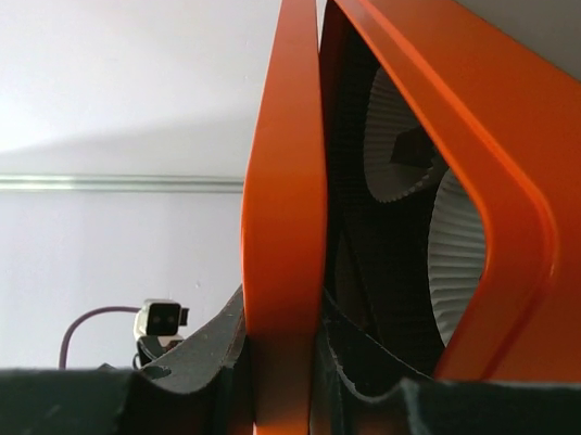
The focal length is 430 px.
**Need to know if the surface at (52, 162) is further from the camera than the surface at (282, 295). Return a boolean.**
true

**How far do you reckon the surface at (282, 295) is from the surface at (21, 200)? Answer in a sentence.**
distance from the surface at (282, 295) to the surface at (21, 200) is roughly 97.3 centimeters

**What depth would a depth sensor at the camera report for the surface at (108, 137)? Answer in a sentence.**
The distance from the camera to the surface at (108, 137) is 71.2 centimeters.

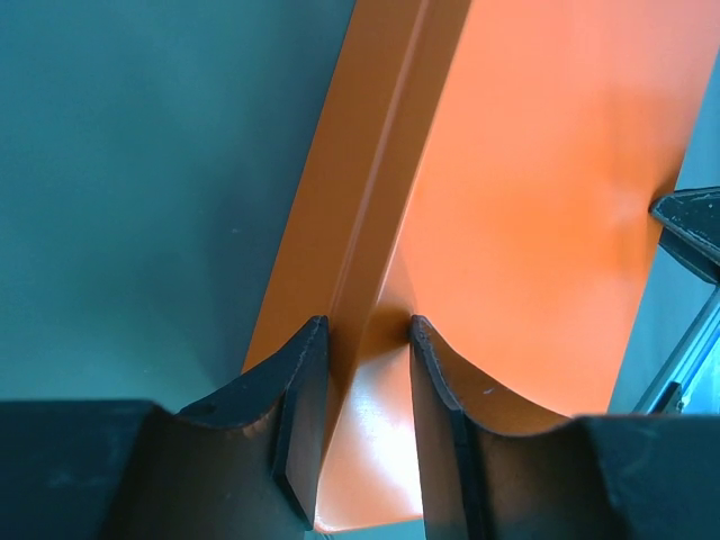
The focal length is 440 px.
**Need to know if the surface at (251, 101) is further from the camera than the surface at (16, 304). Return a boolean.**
true

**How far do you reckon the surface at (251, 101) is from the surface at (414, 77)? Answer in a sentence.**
distance from the surface at (251, 101) to the surface at (414, 77) is roughly 6.4 centimeters

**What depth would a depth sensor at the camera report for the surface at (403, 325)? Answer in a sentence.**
The distance from the camera to the surface at (403, 325) is 14.7 centimeters.

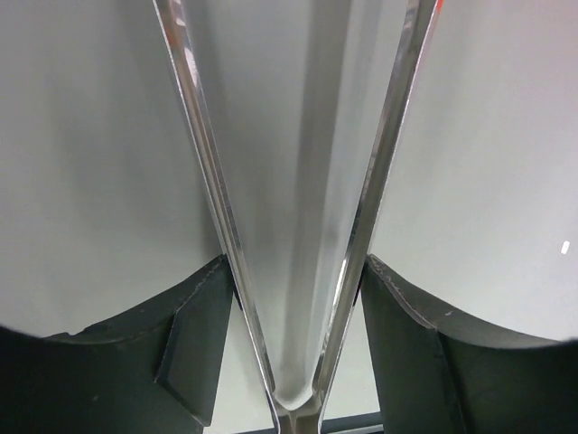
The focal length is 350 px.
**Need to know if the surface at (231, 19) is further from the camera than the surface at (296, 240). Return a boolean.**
false

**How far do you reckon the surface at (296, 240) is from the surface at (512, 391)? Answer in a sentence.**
distance from the surface at (296, 240) to the surface at (512, 391) is roughly 11.3 centimeters

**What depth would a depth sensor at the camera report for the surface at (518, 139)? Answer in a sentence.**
The distance from the camera to the surface at (518, 139) is 16.7 centimeters.

